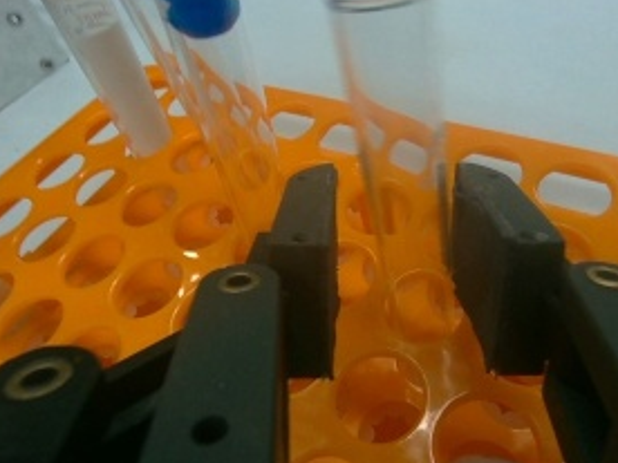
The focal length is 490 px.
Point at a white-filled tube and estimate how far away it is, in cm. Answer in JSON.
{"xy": [95, 43], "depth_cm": 13.3}
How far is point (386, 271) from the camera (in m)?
0.112
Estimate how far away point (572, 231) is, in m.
0.116
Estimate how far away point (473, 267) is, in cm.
8.7
